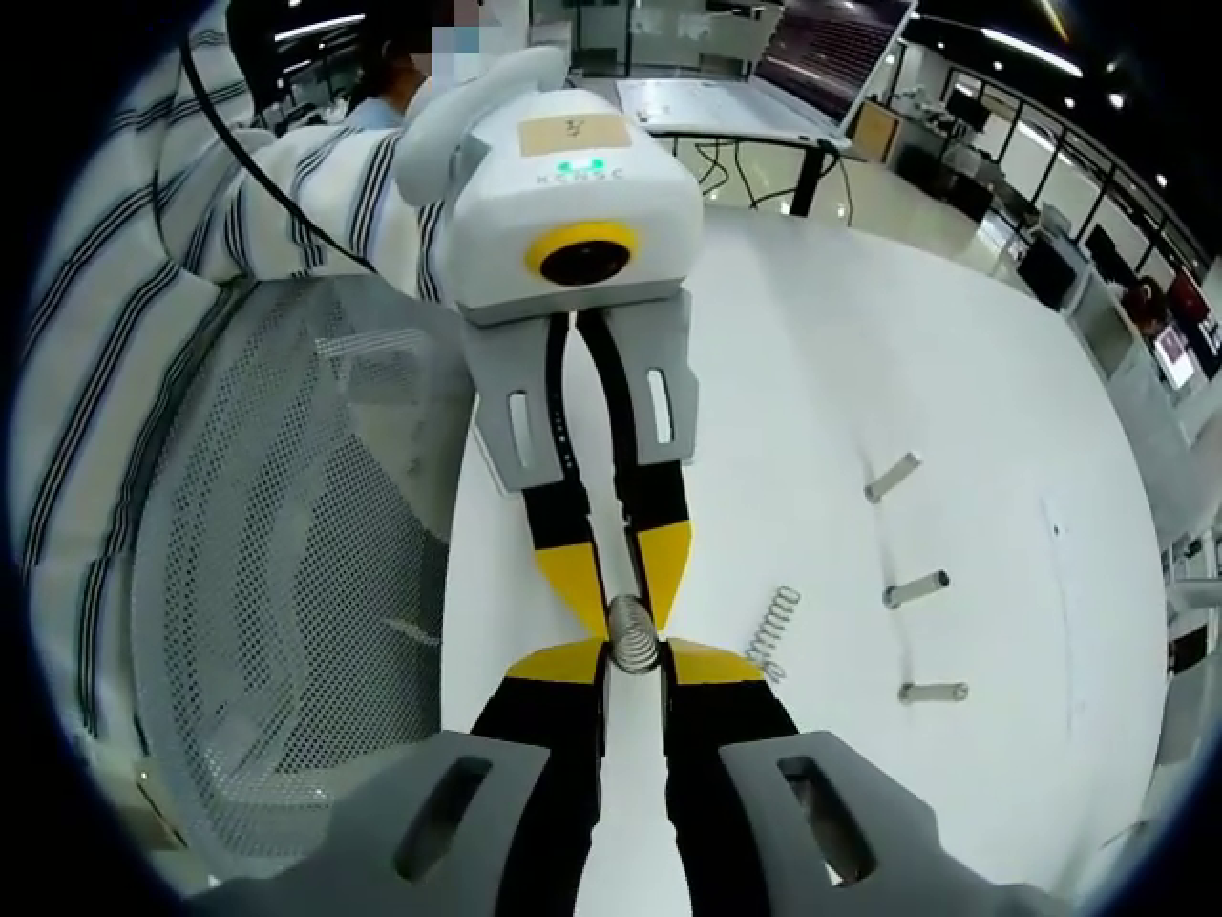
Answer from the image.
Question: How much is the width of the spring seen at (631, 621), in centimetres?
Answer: 1.5 centimetres

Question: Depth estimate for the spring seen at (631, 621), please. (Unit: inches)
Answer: 5.1 inches

